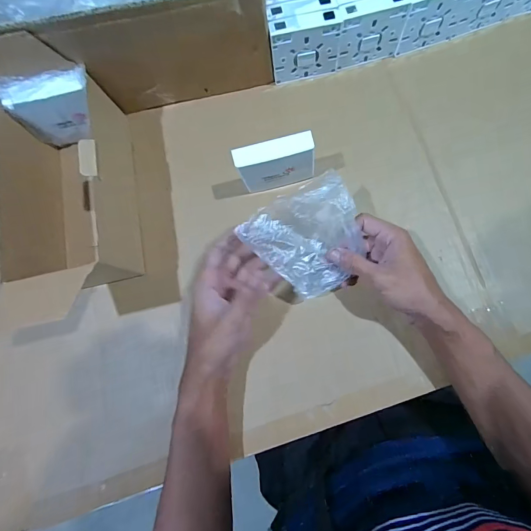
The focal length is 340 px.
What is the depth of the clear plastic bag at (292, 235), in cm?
36.2
